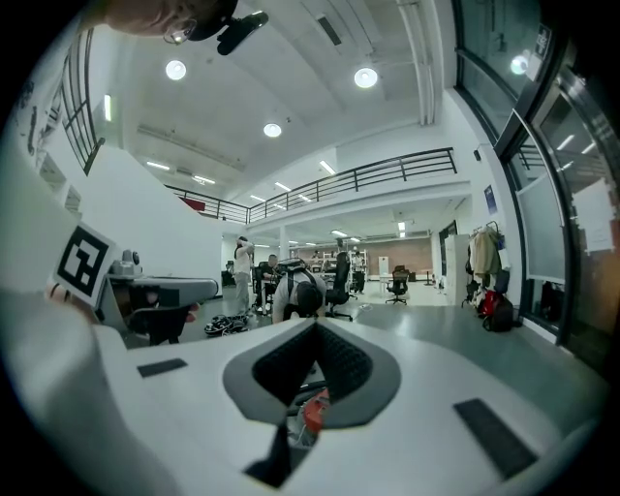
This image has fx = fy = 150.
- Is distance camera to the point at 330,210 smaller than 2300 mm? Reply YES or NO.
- NO
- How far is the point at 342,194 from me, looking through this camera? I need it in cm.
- about 423.5 cm
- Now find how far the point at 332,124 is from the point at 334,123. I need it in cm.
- about 7.1 cm
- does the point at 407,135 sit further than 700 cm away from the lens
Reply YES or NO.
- NO
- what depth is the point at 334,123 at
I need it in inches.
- about 153.8 in
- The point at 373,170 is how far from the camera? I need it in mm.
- about 3649 mm
